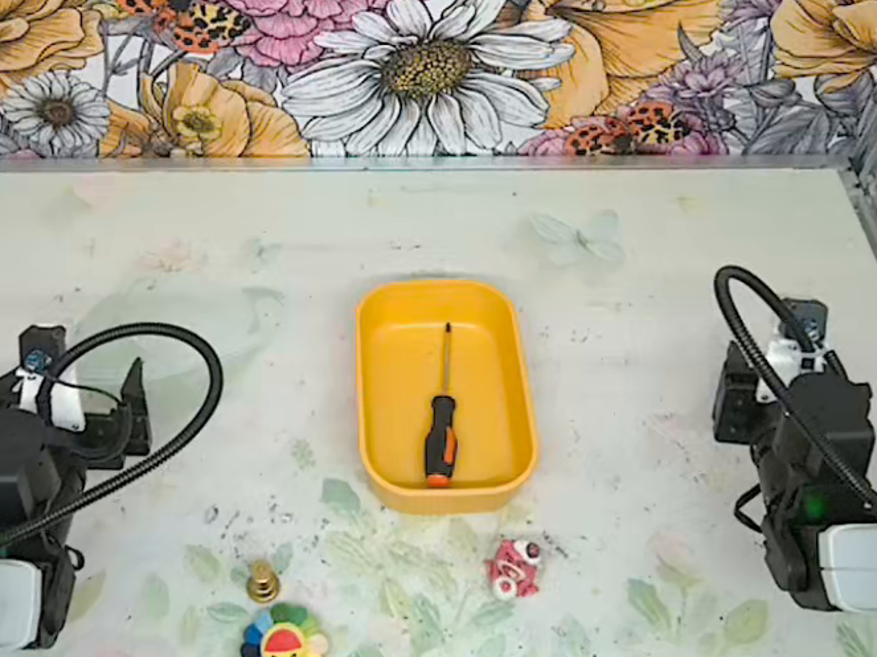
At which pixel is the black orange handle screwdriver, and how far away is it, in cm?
(443, 455), 95.1 cm
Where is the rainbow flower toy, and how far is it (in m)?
(283, 645), 0.851 m
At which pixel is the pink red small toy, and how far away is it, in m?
(512, 567), 0.864 m
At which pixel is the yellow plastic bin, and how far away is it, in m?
(419, 337), 1.082 m
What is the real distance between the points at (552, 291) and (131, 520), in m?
0.509
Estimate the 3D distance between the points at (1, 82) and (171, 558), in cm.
60.4
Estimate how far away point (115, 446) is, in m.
0.848
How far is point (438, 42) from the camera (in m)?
1.145
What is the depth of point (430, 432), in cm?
98.7
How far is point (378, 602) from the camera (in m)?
0.894
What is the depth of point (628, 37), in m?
1.142
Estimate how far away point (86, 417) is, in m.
0.828
